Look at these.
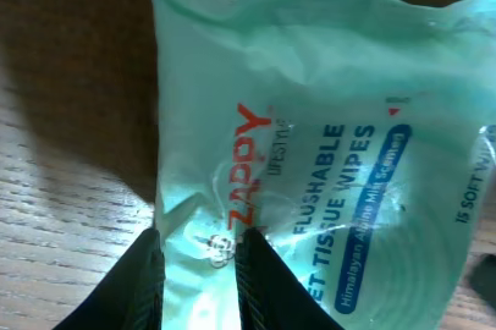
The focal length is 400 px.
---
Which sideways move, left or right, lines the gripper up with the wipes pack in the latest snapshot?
right
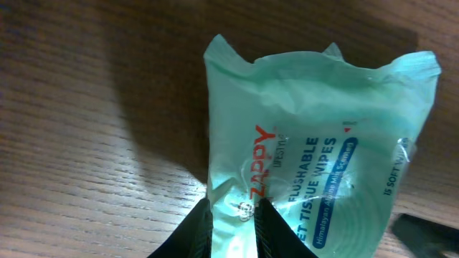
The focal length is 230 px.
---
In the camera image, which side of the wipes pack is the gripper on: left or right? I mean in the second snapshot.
left
